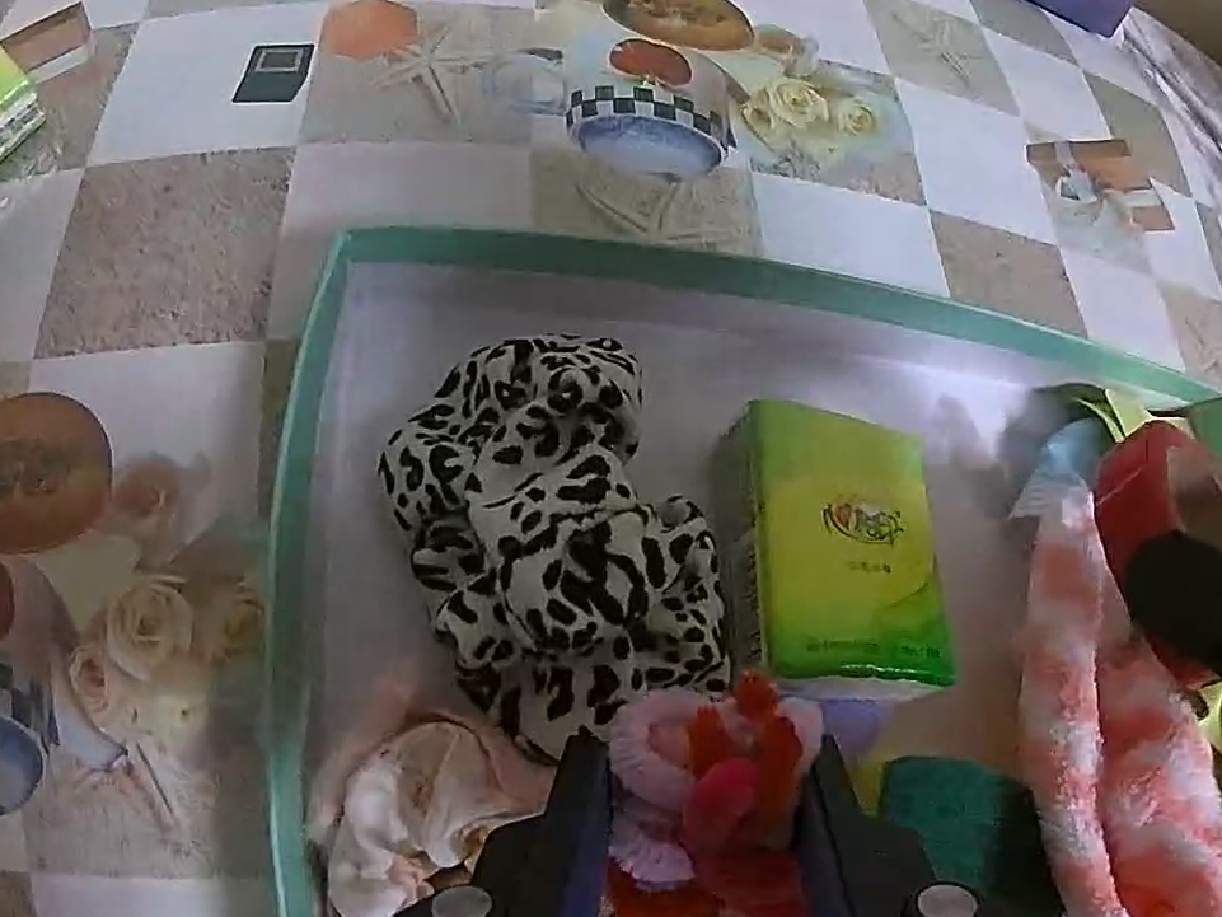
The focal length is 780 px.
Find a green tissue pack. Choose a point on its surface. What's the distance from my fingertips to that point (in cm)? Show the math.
Where the fingertips would meet: at (691, 763), depth ≈ 13.1 cm
Green tissue pack: at (834, 595), depth ≈ 15.7 cm
Ahead = object depth - fingertip depth = 15.7 - 13.1 = 2.6 cm
Right of the fingertips ≈ 2.9 cm
Down from the fingertips ≈ -2.7 cm
Total distance = √(ahead² + right² + down²) = √(2.6² + 2.9² + (-2.7)²) = 4.7 cm
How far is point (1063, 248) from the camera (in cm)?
26.1
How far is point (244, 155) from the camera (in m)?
0.16
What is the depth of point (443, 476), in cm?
14.1
